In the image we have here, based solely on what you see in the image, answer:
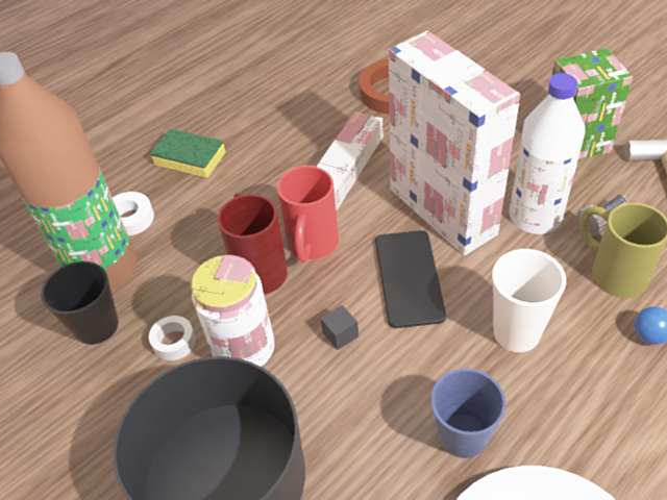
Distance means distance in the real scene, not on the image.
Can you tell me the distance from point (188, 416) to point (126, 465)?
0.338ft

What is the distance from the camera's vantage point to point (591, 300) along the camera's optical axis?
858 millimetres

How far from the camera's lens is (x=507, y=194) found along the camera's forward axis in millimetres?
978

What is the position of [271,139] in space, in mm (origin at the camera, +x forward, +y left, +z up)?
(1081, 91, 163)

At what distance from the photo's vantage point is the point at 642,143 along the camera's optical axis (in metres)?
0.986

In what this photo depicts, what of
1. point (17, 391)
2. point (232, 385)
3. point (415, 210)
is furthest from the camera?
point (415, 210)

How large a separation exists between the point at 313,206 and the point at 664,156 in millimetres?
494

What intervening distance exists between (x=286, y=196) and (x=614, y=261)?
39.6 centimetres

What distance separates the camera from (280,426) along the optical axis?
778 millimetres

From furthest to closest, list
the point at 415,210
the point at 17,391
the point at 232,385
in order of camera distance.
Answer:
the point at 415,210 → the point at 17,391 → the point at 232,385

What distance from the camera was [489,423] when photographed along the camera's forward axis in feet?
2.431

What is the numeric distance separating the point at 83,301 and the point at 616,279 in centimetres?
62.7

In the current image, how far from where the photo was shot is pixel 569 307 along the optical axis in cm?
85.3

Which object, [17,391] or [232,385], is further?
[17,391]

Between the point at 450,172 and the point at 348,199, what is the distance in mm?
189

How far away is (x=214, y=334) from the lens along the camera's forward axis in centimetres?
76.9

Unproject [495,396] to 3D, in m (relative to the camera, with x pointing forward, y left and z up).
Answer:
(0.718, -0.160, -0.145)

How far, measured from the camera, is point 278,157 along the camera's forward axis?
1.054 meters

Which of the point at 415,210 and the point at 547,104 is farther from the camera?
the point at 415,210

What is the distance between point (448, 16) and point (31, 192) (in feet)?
2.566

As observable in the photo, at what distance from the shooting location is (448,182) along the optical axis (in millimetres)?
859

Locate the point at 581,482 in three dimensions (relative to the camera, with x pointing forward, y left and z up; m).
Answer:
(0.700, -0.239, -0.225)
